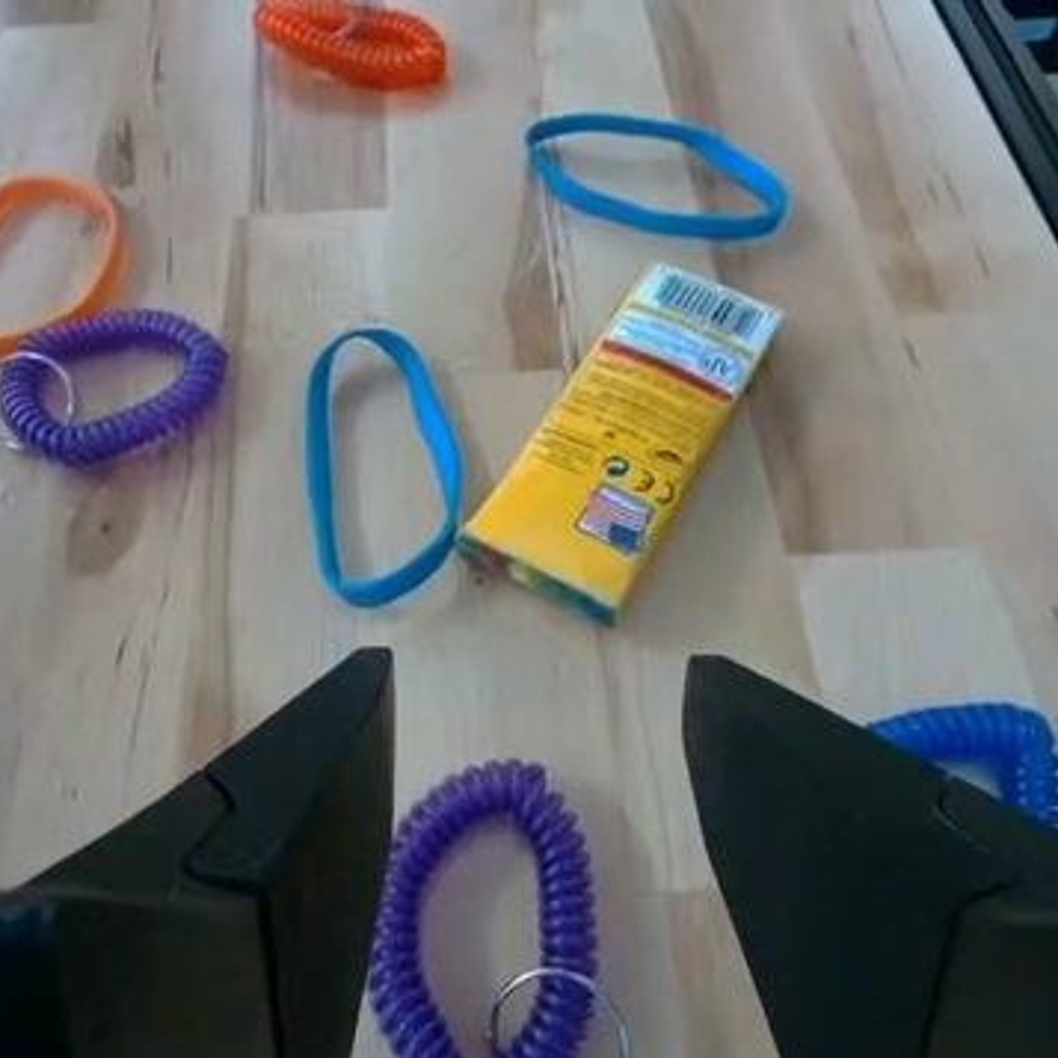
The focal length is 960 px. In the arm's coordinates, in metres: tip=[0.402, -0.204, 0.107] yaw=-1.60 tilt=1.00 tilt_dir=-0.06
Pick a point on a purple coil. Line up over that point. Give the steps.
Purple coil: at (490, 887)
Where the gripper would land: (491, 920)
Offset right in the picture: about 0.000 m
Offset up in the picture: about 0.006 m
Picture right, in the arm's axes = (cos(yaw), sin(yaw)) = (cos(-1.60), sin(-1.60)) = (-0.029, -1.000)
Picture up, in the arm's axes = (-sin(yaw), cos(yaw)) = (1.000, -0.029)
Move = offset right * picture right + offset up * picture up = 0.000 * (-0.029, -1.000) + 0.006 * (1.000, -0.029) = (0.006, 0.000) m
Goal = tip + move = (0.402, -0.204) + (0.006, 0.000) = (0.408, -0.204) m
Length of the move = sqrt(0.006^2 + 0.000^2) = 0.006 m
Lined up to begin with (within 0.02 m)? 0.006 < 0.02, so yes
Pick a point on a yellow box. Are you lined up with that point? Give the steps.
Yellow box: at (623, 440)
Where the gripper would land: (491, 920)
Offset right in the picture: about 0.030 m
Offset up in the picture: about 0.096 m
Picture right, in the arm's axes = (cos(yaw), sin(yaw)) = (cos(-1.60), sin(-1.60)) = (-0.029, -1.000)
Picture up, in the arm's axes = (-sin(yaw), cos(yaw)) = (1.000, -0.029)
Move = offset right * picture right + offset up * picture up = 0.030 * (-0.029, -1.000) + 0.096 * (1.000, -0.029) = (0.095, -0.033) m
Goal = tip + move = (0.402, -0.204) + (0.095, -0.033) = (0.497, -0.237) m
Length of the move = sqrt(0.095^2 + (-0.033)^2) = 0.101 m
Lined up (within 0.02 m)? 0.101 >= 0.02, so no
